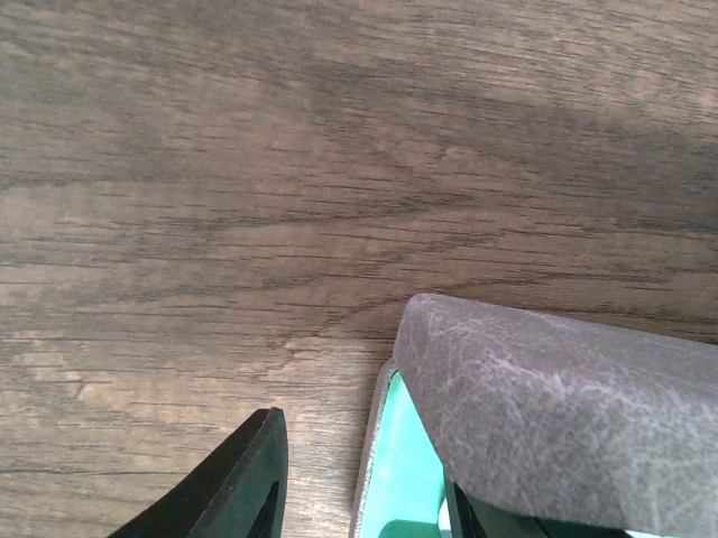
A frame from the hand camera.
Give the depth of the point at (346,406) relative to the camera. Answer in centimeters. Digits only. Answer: 13.2
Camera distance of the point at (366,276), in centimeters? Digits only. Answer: 12.8
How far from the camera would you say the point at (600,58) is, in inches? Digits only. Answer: 4.9
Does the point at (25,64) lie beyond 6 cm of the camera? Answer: Yes.
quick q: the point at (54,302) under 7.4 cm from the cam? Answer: No.
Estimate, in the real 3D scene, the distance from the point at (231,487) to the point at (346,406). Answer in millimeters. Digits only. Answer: 72
